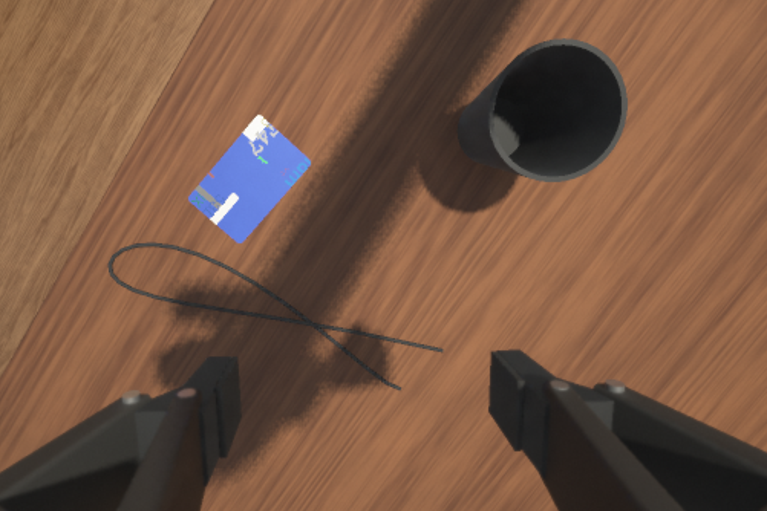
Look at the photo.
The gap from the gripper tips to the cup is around 240 millimetres.
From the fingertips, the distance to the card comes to 221 millimetres.
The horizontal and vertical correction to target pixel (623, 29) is 202 millimetres to the right and 175 millimetres up.
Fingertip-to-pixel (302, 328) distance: 207 millimetres.
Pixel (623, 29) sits 317 millimetres from the camera.
